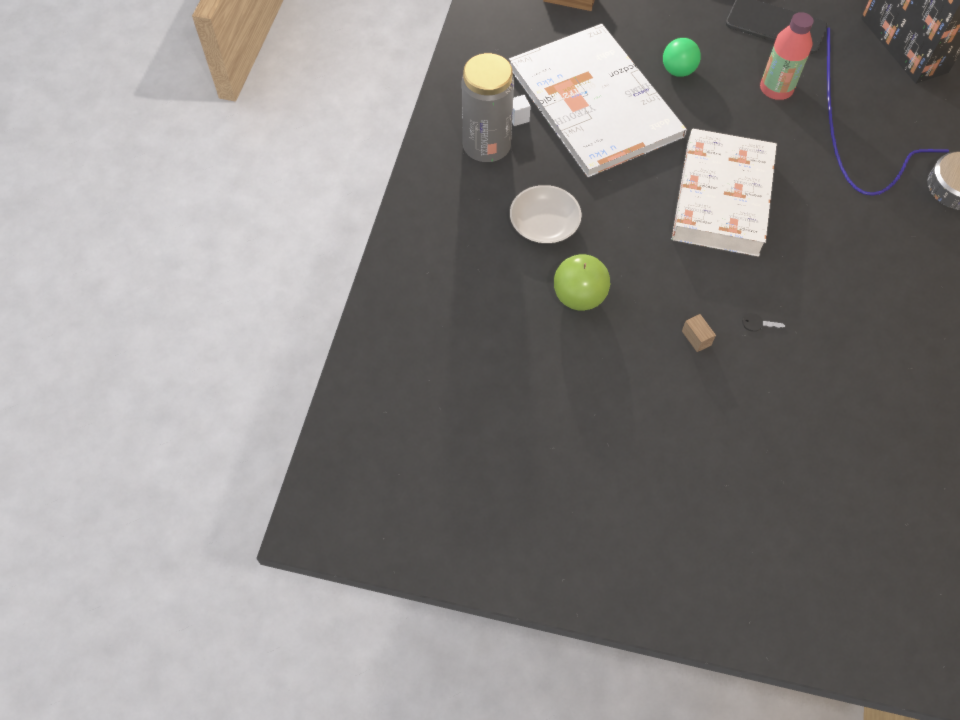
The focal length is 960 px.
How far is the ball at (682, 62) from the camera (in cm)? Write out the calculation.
Actual size: about 5.5 cm
Edge pixels: (682, 38), (682, 76)
Apparent size = 76 - 38 = 38 px
Depth = focal length * actual size / apparent size = 960 * 5.5 / 38 = 138.9 cm
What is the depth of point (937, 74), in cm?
149.4
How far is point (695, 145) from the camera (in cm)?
138.8
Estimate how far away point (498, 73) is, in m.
1.29
